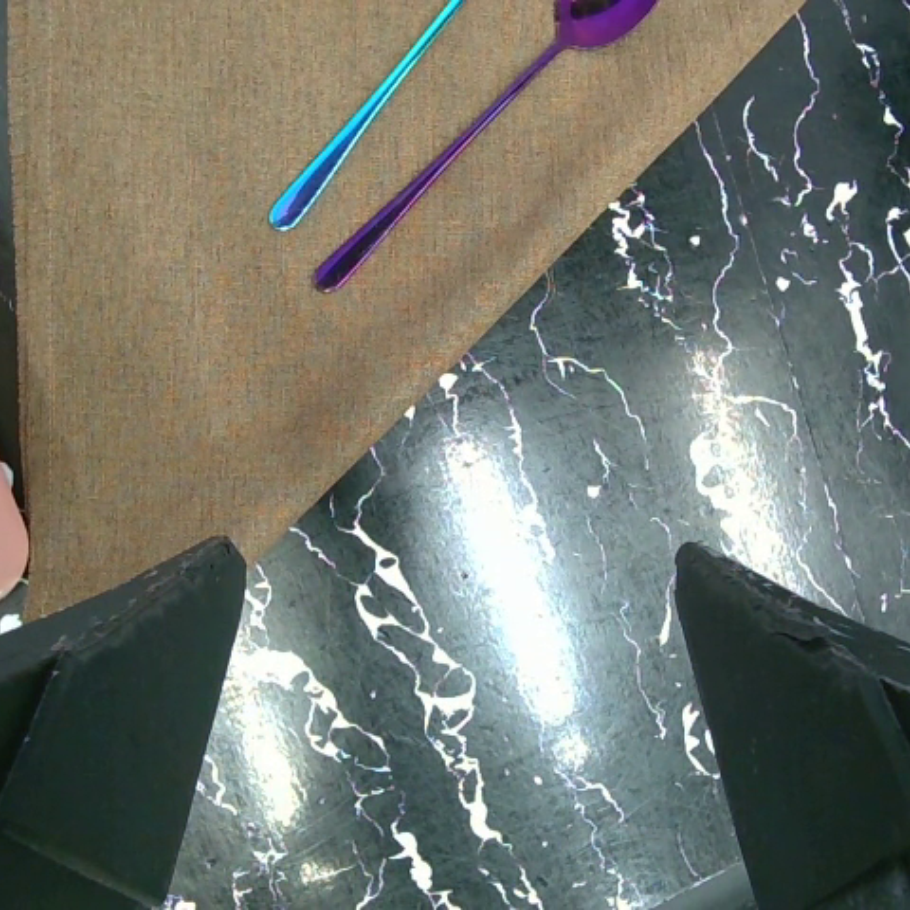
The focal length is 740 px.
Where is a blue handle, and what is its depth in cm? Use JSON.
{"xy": [311, 181], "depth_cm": 30.6}
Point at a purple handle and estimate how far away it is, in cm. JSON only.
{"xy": [359, 247], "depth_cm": 31.0}
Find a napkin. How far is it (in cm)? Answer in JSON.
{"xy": [201, 389], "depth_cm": 30.0}
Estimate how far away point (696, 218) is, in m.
0.343
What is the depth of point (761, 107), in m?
0.348
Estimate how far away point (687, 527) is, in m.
0.345
